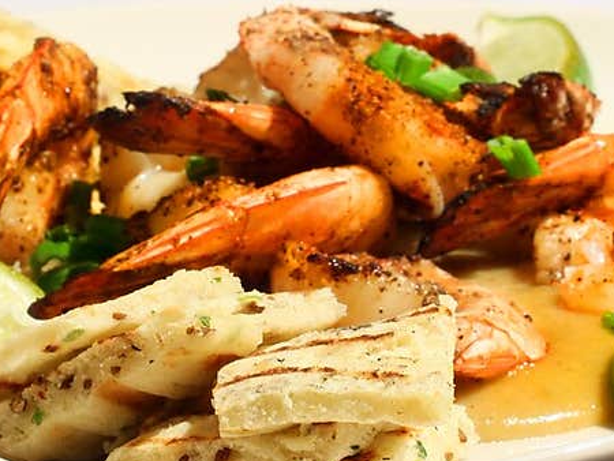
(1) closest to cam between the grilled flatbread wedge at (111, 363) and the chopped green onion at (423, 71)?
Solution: the grilled flatbread wedge
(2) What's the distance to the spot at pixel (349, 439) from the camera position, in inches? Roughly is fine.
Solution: around 21 inches
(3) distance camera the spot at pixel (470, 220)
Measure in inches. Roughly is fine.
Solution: around 26 inches
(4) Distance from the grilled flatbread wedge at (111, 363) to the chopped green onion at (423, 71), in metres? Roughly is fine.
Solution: around 0.15 metres
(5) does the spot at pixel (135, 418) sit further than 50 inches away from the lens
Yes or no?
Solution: no
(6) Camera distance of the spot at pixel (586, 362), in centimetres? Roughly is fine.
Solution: around 62 centimetres
